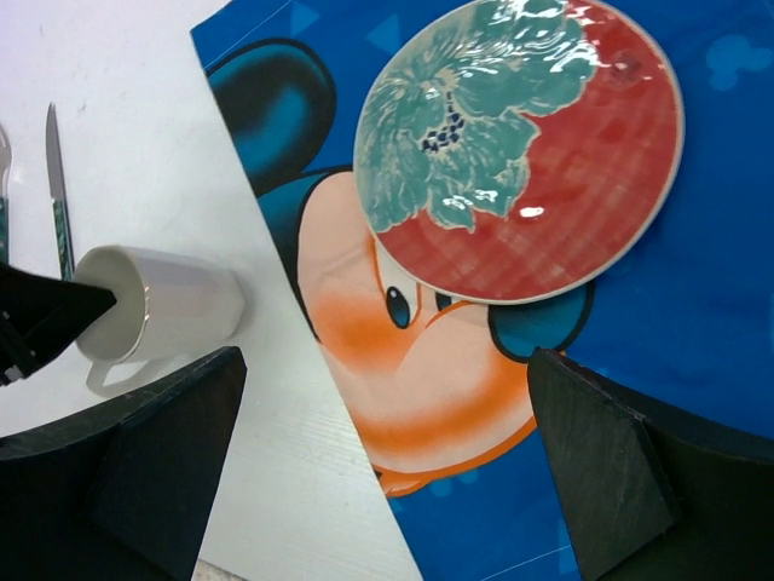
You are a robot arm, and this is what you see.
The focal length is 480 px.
Which side edge of the image, right or left, would the flowered plate at pixel x=520, y=136 reach if pushed sideways along the longest route out? -> left
Swiping the white cup away from the gripper: right or left, from the camera's view? -> left
